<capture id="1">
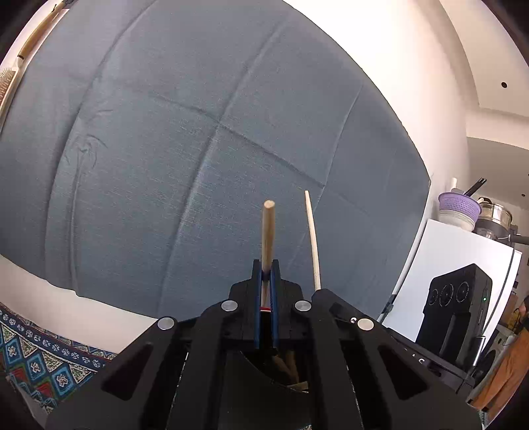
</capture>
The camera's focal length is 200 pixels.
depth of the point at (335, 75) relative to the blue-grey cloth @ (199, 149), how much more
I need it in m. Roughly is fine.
It's 0.07m farther away.
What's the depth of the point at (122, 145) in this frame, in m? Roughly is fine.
Depth: 0.19m.
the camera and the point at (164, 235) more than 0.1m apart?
yes
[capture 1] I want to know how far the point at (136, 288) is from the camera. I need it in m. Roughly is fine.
It's about 0.24m away.
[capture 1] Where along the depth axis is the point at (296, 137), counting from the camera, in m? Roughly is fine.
Roughly 0.30m.
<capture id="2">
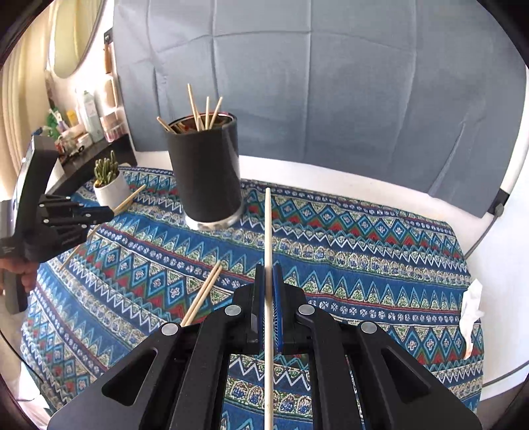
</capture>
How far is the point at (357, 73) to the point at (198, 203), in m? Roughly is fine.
About 0.38m.
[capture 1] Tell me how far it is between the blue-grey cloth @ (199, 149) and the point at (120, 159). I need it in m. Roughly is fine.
Roughly 0.10m in a straight line.
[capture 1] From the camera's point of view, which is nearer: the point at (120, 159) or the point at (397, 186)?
The point at (120, 159) is nearer.
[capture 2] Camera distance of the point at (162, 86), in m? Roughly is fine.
It's 0.41m away.
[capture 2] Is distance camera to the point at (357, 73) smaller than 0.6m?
yes
